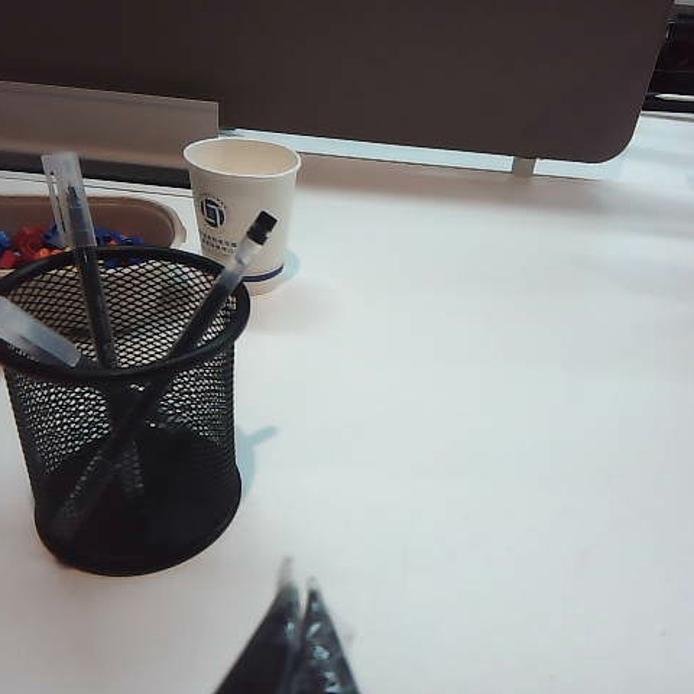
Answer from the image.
left or right of the jaws: the pen at (x=216, y=300)
Left.
How far in the gripper's pointing direction does the pen at (x=216, y=300) lie beyond the fingertips? No need to be exact.
Around 151 mm.
